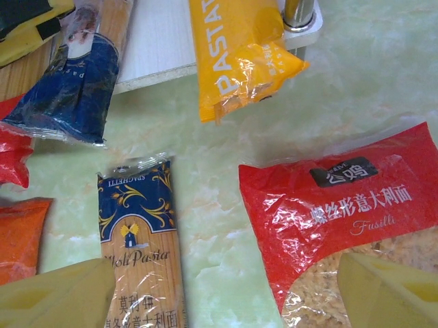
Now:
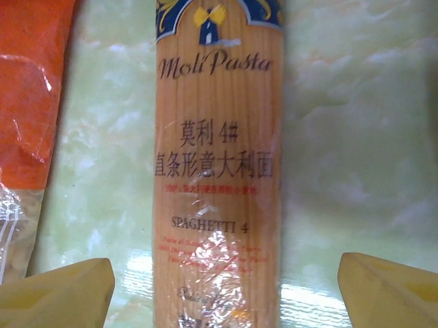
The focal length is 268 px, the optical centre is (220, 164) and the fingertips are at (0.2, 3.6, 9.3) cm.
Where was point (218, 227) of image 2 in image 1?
out of view
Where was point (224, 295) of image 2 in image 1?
out of view
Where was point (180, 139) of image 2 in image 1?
[119, 309]
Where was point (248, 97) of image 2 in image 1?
[156, 278]
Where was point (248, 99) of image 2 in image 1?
[157, 279]
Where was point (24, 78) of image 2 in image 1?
[10, 276]
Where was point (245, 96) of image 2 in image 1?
[155, 277]
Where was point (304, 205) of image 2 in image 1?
out of view
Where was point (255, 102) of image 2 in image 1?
[161, 280]
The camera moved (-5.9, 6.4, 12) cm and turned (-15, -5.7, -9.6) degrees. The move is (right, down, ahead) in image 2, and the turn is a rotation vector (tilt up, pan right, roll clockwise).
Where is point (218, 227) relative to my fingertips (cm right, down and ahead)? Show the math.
Same point in image 1: out of view, so can't triangulate
Depth ≈ 14.3 cm
Right of the camera = (x - centre x) × depth / focal length = (218 - 220) × 14.3 / 268 = -0.1 cm
Down from the camera = (y - centre y) × depth / focal length = (227 - 164) × 14.3 / 268 = 3.4 cm
Offset = (right, down, depth) - fingertips = (-0.1, 3.4, 14.3) - (0.2, 3.6, 9.3) = (-0.3, -0.2, 5.0) cm
Between the fingers? no
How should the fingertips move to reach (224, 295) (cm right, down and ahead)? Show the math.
Same point in image 1: out of view, so can't triangulate
Depth ≈ 14.2 cm
Right of the camera = (x - centre x) × depth / focal length = (224 - 220) × 14.2 / 268 = 0.2 cm
Down from the camera = (y - centre y) × depth / focal length = (295 - 164) × 14.2 / 268 = 6.9 cm
Offset = (right, down, depth) - fingertips = (0.2, 6.9, 14.2) - (0.2, 3.6, 9.3) = (0.0, 3.3, 4.9) cm
Between the fingers? no
